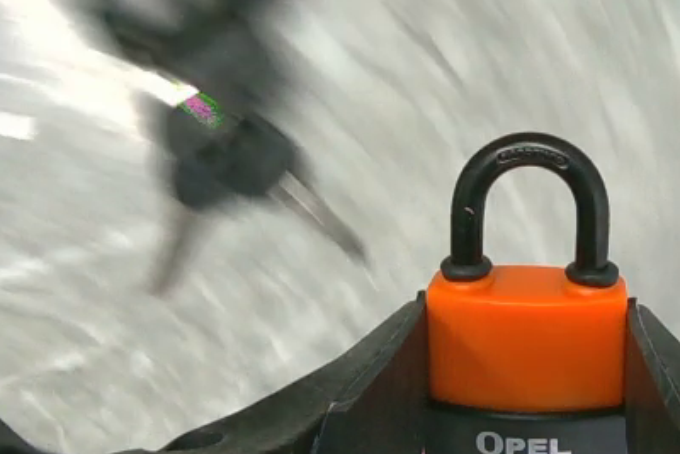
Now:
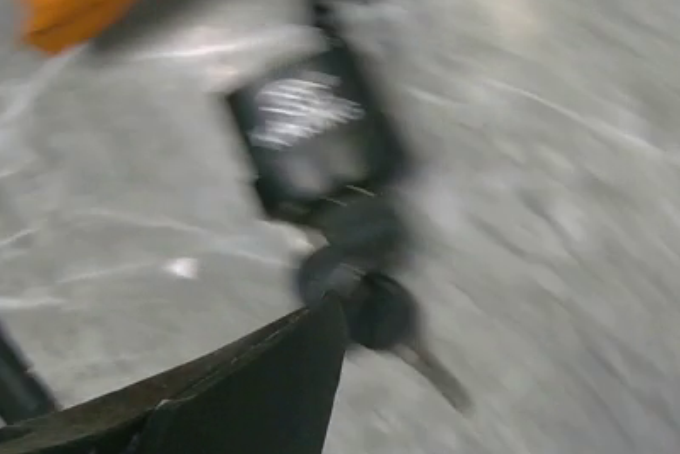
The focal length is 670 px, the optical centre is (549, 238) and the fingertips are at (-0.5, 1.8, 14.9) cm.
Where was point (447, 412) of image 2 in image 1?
[341, 262]
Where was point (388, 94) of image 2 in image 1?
out of view
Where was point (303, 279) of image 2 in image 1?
[171, 133]
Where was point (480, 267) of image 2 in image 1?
[364, 107]
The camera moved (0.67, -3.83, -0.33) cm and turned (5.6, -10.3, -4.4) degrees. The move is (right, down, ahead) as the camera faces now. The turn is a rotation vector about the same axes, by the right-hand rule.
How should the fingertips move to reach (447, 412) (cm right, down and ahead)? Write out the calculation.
In image 1: (341, 262)
Lens distortion: small
With the camera's turn undone = (341, 262) rotated by (-5.6, 10.3, 4.4) degrees = (463, 315)
Parallax in y = 315 - 412 = -97 px
Pixels from centre = 315 - 238 = 77 px
Depth = (focal length × move down - pixels from centre × move ahead) / parallax = (670 × (-3.83) - 77 × (-0.33)) / (-97) = (-2566.1 - (-25.41)) / (-97) = -2540.69 / (-97) = 26.2 cm
Right of the camera = (x - centre x) × depth / focal length = (447 - 549) × 26.2 / 670 = -4.0 cm
Down from the camera = (y - centre y) × depth / focal length = (412 - 238) × 26.2 / 670 = 6.8 cm
From the fingertips = (right, down, depth) - fingertips = (-4.0, 6.8, 26.2) - (-0.5, 1.8, 14.9) = (-3.5, 5.0, 11.3) cm
Would closing now pinch that exact spot? no
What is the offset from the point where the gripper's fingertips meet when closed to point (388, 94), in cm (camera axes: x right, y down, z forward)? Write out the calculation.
In image 1: out of view, so can't triangulate
Depth ≈ 25.2 cm
Right of the camera = (x - centre x) × depth / focal length = (388 - 549) × 25.2 / 670 = -6.1 cm
Down from the camera = (y - centre y) × depth / focal length = (94 - 238) × 25.2 / 670 = -5.4 cm
From the fingertips = (right, down, depth) - fingertips = (-6.1, -5.4, 25.2) - (-0.5, 1.8, 14.9) = (-5.6, -7.2, 10.3) cm
Would closing now pinch that exact spot? no
